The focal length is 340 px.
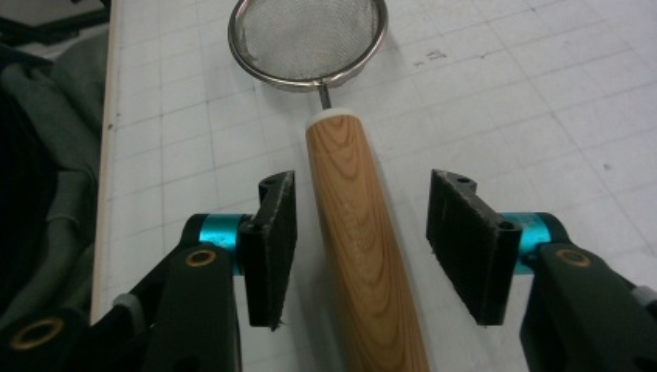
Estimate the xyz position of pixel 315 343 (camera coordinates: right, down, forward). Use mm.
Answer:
(-4, 52, 111)

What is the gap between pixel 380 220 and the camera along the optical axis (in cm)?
10.5

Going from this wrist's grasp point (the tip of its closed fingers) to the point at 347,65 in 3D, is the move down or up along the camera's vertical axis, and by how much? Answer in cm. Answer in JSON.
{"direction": "up", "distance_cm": 5.4}

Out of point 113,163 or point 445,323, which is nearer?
point 445,323

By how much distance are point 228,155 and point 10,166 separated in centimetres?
19.8

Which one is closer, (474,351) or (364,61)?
(474,351)

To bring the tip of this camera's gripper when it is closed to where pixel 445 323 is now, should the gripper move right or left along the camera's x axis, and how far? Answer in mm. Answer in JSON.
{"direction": "right", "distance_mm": 29}

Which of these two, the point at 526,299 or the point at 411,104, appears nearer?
the point at 526,299

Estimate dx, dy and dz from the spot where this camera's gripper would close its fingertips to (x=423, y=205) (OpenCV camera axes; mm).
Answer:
(27, 1, 15)

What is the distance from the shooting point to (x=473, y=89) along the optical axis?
0.148 m

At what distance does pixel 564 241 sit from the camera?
0.067 meters

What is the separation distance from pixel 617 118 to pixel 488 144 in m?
0.052

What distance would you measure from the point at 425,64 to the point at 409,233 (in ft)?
0.273

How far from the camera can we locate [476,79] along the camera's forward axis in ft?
0.492

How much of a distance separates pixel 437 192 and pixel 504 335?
0.057 m

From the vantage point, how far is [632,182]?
0.121m

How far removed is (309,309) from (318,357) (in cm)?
1.5

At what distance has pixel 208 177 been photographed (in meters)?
0.145

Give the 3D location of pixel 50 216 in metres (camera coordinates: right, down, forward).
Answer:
(-0.193, 0.021, 0.232)

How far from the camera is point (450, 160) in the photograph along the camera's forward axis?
0.134 meters

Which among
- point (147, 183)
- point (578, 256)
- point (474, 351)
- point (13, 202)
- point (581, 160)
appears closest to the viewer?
point (578, 256)

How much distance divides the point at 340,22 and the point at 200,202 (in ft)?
0.330

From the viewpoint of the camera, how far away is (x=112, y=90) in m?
0.176

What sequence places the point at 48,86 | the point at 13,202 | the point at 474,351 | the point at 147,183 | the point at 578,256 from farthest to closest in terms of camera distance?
the point at 48,86, the point at 13,202, the point at 147,183, the point at 474,351, the point at 578,256

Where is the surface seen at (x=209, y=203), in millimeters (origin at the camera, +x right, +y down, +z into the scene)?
(-49, 8, 139)

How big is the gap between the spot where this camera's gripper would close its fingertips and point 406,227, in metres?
0.025

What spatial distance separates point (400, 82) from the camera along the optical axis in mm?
154
